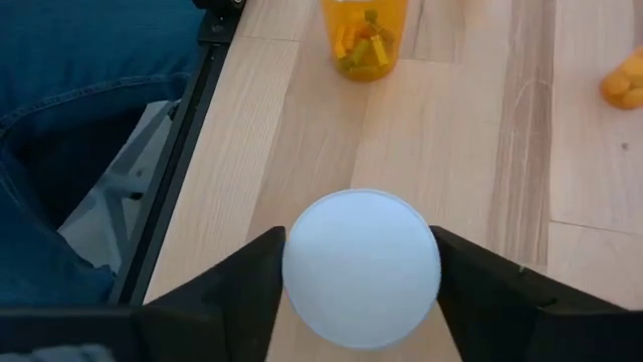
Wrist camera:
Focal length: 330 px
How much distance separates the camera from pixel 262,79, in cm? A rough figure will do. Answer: It's about 19cm away.
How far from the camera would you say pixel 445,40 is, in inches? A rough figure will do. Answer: 7in from the camera.
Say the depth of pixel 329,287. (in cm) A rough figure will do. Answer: 9cm from the camera.
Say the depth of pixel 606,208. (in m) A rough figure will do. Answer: Roughly 0.15m from the viewpoint.
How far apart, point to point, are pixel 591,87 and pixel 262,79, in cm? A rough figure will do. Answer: Approximately 18cm.
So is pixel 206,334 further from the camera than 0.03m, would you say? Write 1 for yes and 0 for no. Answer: 1
